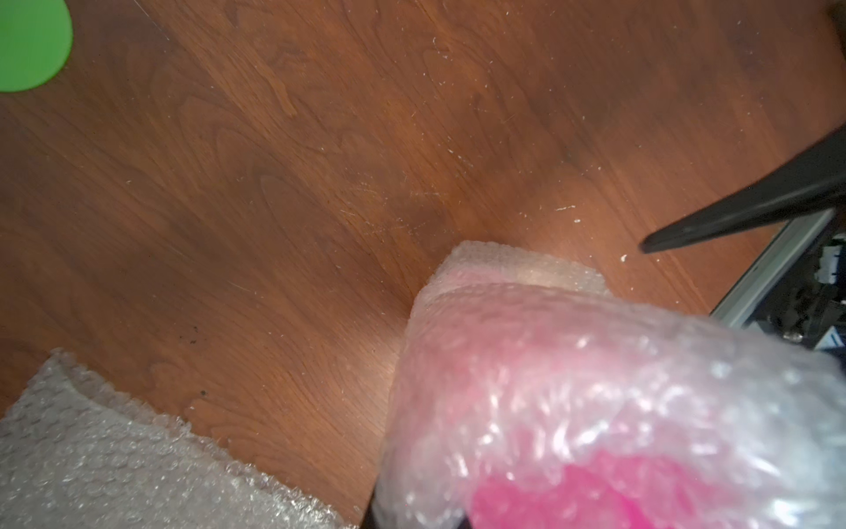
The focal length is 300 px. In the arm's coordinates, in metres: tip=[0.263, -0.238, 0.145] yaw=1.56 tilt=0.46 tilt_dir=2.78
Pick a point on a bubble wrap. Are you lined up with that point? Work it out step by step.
Bubble wrap: pixel (101, 463)
Going straight down, the gripper lands at: (388, 336)
Error right in the picture ≈ -0.187 m
Error up in the picture ≈ -0.069 m
Picture right, in the arm's axes = (cos(yaw), sin(yaw)) = (cos(1.56), sin(1.56)) = (0.011, 1.000)
Picture up, in the arm's axes = (-sin(yaw), cos(yaw)) = (-1.000, 0.011)
Move = error right · picture right + error up · picture up = -0.187 · (0.011, 1.000) + (-0.069) · (-1.000, 0.011) = (0.067, -0.188) m
New position = tip + move = (0.263, -0.238) + (0.067, -0.188) = (0.330, -0.426) m
Distance to move = √(0.067² + (-0.188)²) = 0.200 m
Lined up (within 0.02 m)? 0.200 ≥ 0.02, so no
